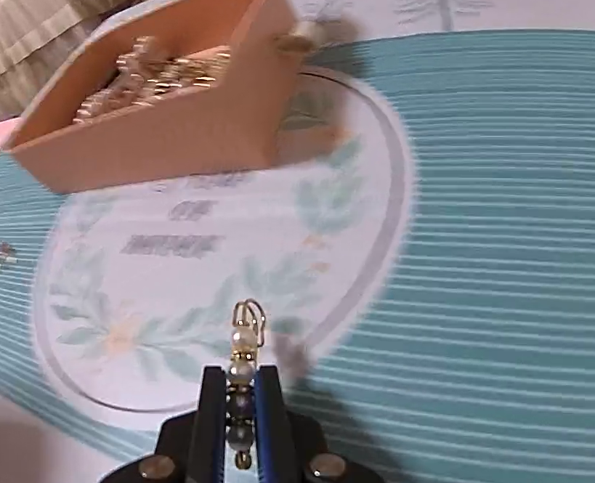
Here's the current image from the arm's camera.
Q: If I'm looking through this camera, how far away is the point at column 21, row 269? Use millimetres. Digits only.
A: 230
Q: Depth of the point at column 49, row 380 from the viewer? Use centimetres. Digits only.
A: 17.0
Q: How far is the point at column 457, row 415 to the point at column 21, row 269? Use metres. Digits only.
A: 0.244
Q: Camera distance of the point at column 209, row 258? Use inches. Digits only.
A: 7.0
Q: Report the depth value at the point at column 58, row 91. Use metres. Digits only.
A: 0.276
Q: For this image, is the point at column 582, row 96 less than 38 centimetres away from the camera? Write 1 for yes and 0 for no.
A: 1
